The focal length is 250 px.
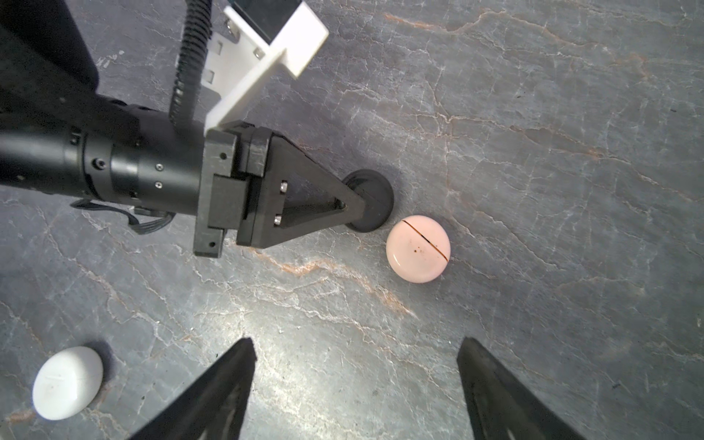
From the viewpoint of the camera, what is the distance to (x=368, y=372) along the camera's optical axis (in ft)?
0.637

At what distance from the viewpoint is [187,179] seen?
13.9 cm

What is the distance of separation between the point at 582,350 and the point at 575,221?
0.091 meters

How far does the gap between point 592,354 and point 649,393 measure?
3.9 cm

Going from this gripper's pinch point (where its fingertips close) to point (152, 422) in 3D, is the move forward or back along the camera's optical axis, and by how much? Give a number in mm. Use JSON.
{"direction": "back", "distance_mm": 37}

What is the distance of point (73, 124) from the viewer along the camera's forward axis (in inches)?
4.54

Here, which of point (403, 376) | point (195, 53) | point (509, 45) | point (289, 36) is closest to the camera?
point (195, 53)

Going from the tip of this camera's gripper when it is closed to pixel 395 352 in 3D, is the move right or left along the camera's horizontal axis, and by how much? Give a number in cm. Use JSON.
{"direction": "right", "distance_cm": 3.2}

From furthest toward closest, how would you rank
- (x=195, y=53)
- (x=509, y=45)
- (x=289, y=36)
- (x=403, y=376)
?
(x=509, y=45)
(x=403, y=376)
(x=289, y=36)
(x=195, y=53)

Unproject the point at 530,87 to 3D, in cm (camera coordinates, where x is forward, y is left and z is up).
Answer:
(23.1, -16.3, 10.8)

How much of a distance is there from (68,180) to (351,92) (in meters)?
0.214

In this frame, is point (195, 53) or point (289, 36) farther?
point (289, 36)

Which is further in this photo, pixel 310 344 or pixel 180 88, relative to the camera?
pixel 310 344

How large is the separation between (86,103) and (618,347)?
352 millimetres

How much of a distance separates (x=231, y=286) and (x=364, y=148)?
0.557 feet

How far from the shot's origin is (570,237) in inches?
7.86

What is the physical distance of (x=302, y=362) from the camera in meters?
0.201

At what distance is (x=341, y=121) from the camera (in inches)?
9.64

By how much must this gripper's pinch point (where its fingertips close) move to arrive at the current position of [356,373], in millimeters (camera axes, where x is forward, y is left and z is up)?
(101, -1, -69)

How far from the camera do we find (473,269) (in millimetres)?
202

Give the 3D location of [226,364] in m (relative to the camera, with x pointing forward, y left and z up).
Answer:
(0.076, 0.040, -0.044)

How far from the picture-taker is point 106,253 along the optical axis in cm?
24.2

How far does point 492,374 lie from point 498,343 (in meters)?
0.142

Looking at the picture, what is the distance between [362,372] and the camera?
195 millimetres

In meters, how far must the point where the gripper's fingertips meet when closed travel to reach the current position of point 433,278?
0.113

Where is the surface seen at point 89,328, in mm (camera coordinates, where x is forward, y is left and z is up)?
(227, 246, -101)
